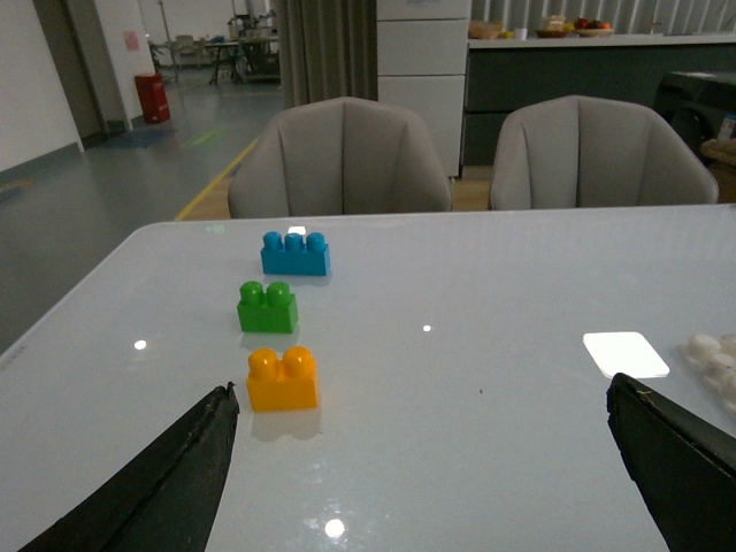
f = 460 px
Operator: Compared with the jaws, is the yellow block on the left or the right?
Robot: Pretty sure it's left.
Operator: wrist view, how much up or down to line the jaws with the yellow block?
Robot: I'd say 22.3 cm down.
Operator: How far away does the yellow block sit from the point where this was shot?
Robot: Roughly 42.3 cm.
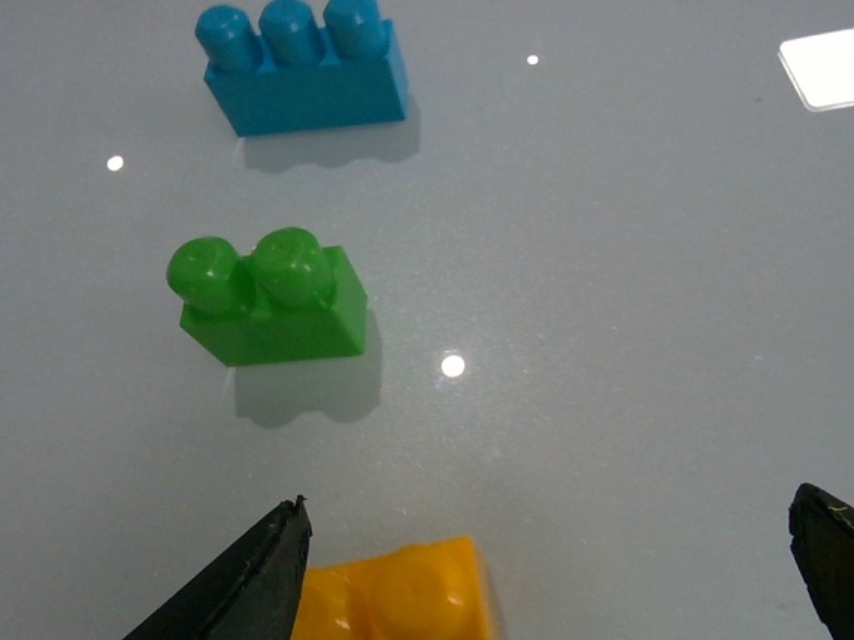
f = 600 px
Operator: Compared with the jaws, is the yellow block located at (x=393, y=609) on the left or the right?
Robot: Pretty sure it's left.
Operator: wrist view, how much up or down to line the jaws with the yellow block located at (x=393, y=609)?
Robot: I'd say 7.1 cm down.
Operator: How far away does the yellow block located at (x=393, y=609) sit from the point where this was shot?
Robot: Roughly 16.4 cm.
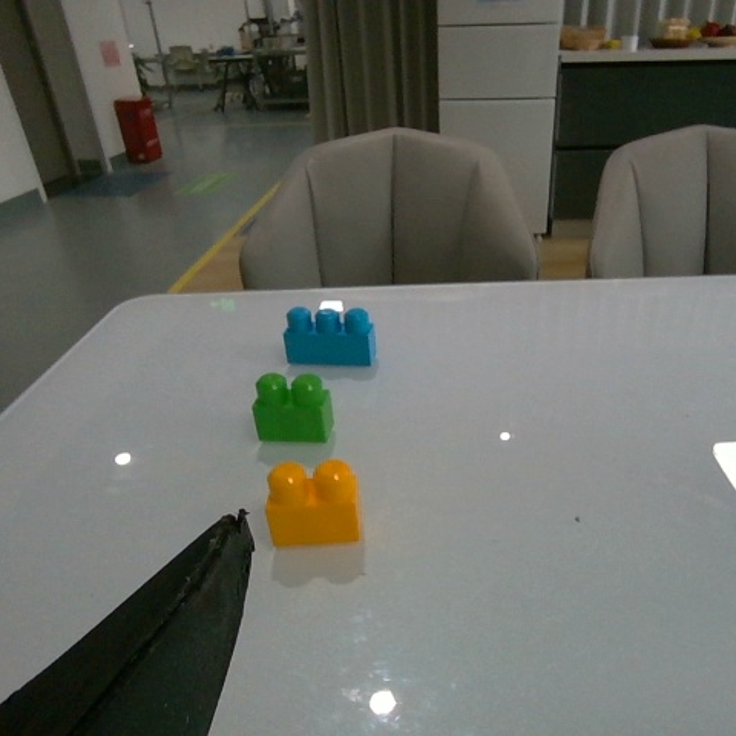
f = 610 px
Operator: Compared with the jaws, is the yellow block on the left or the right?
Robot: Pretty sure it's left.
Operator: wrist view, how much up or down to line the jaws with the yellow block?
Robot: I'd say 22.2 cm down.
Operator: How far away does the yellow block sit from the point where this was shot?
Robot: Roughly 42.5 cm.
